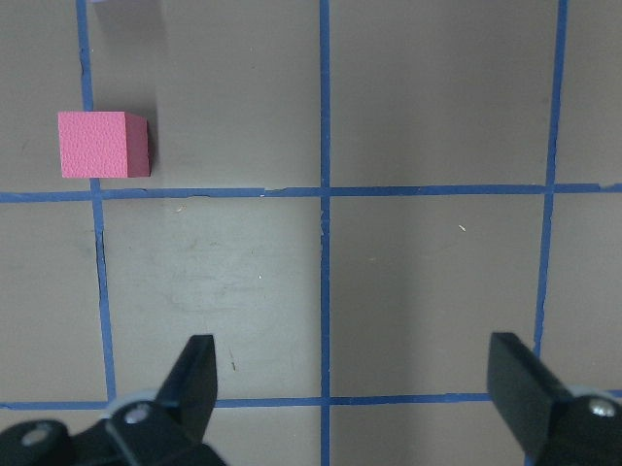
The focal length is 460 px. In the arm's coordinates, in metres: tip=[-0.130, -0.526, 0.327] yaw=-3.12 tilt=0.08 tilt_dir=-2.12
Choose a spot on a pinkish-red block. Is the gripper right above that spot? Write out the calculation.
Pinkish-red block: at (102, 143)
Spot straight below the gripper: (323, 226)
Offset right in the picture ≈ -0.199 m
Offset up in the picture ≈ 0.087 m
Picture right, in the arm's axes = (cos(yaw), sin(yaw)) = (cos(-3.12), sin(-3.12)) = (-1.000, -0.022)
Picture up, in the arm's axes = (-sin(yaw), cos(yaw)) = (0.022, -1.000)
Move = offset right * picture right + offset up * picture up = -0.199 * (-1.000, -0.022) + 0.087 * (0.022, -1.000) = (0.201, -0.083) m
Goal = tip + move = (-0.130, -0.526) + (0.201, -0.083) = (0.071, -0.609) m
Length of the move = sqrt(0.201^2 + (-0.083)^2) = 0.217 m
Lined up (within 0.02 m)? 0.217 >= 0.02, so no
